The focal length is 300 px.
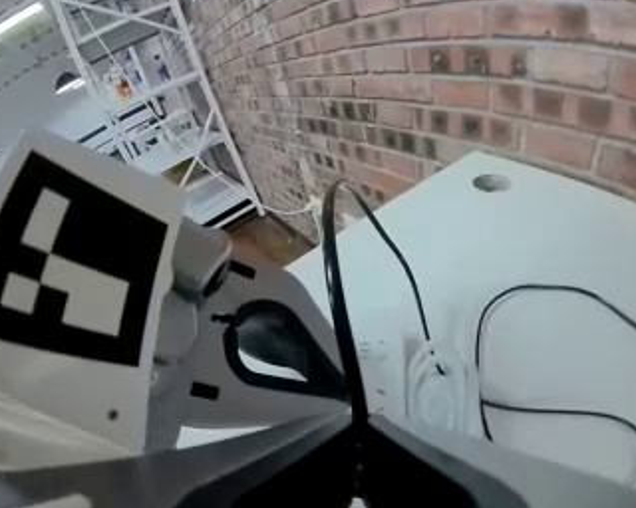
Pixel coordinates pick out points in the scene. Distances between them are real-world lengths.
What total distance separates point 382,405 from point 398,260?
0.185m

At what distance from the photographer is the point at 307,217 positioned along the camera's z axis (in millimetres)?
1475

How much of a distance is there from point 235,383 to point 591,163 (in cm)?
50.7

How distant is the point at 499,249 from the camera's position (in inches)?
11.87

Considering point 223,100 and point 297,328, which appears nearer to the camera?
point 297,328

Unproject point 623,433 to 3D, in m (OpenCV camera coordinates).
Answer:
(0.214, 0.130, 0.127)

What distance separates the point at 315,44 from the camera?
28.05 inches

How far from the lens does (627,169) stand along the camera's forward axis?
0.275 m

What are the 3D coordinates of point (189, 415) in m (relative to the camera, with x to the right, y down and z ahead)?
(-0.057, 0.068, 0.117)

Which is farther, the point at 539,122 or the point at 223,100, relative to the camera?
the point at 223,100

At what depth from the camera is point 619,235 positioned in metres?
0.254

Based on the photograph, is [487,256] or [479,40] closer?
[487,256]

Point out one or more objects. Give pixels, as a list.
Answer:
- lamp cord (338, 298)

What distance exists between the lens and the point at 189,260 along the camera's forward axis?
4.40 inches

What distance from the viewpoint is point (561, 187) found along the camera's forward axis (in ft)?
1.145

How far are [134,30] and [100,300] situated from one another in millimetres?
2406

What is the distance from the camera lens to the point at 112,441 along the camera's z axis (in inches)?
2.86

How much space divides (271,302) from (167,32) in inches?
90.15
